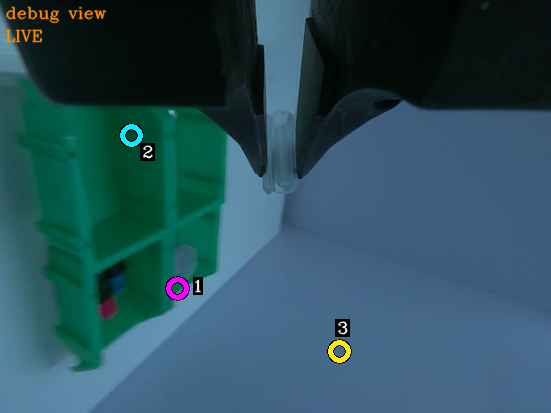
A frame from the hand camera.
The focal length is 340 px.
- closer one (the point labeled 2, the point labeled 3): The point labeled 2.
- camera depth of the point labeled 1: 55.7 centimetres.
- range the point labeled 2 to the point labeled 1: 27.6 centimetres.
